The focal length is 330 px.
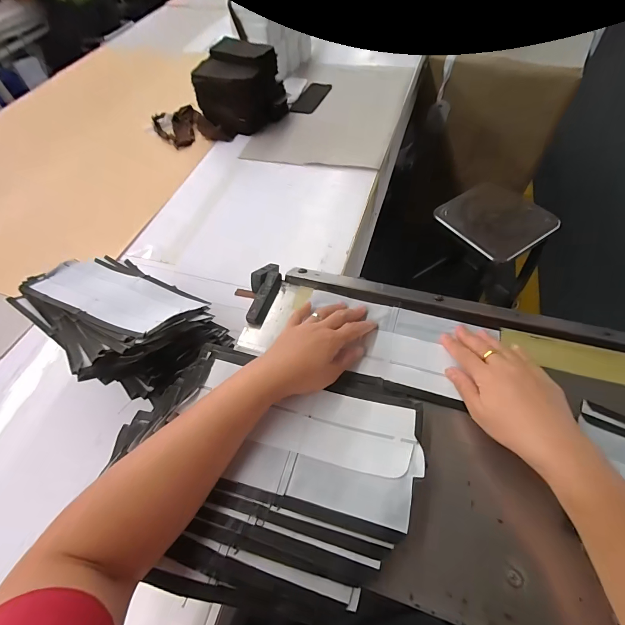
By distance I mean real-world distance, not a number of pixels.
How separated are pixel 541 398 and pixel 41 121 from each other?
1.883 meters

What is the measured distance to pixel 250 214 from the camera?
2.483ft

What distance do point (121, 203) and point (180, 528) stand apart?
199.7 centimetres

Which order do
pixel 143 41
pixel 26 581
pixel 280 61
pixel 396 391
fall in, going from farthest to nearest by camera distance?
1. pixel 143 41
2. pixel 280 61
3. pixel 396 391
4. pixel 26 581

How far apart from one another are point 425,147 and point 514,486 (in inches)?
52.19

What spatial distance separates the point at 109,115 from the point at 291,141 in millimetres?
1374

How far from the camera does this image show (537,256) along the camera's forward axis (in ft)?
4.163

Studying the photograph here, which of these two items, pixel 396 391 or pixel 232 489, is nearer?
pixel 232 489

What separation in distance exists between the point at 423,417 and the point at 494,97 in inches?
50.30

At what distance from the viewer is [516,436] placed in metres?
0.277

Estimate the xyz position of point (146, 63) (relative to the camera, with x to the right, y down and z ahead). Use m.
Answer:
(-0.838, -1.256, 1.682)

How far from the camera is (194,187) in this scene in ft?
2.566

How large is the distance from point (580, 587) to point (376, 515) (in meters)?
0.162

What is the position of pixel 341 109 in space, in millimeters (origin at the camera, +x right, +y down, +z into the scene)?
(79, -557, 915)

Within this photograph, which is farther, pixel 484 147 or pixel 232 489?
pixel 484 147

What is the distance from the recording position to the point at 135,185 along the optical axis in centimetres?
194.7

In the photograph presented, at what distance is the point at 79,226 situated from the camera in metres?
1.682

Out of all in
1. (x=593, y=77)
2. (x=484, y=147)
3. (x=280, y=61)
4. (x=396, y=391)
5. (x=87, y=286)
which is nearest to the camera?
(x=396, y=391)

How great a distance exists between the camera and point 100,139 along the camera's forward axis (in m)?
1.675

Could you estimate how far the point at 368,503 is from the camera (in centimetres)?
28.0

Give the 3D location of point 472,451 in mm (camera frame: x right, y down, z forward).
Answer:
(152, 132, 317)

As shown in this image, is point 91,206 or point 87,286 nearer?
point 87,286

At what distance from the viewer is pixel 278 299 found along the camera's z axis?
17.33 inches
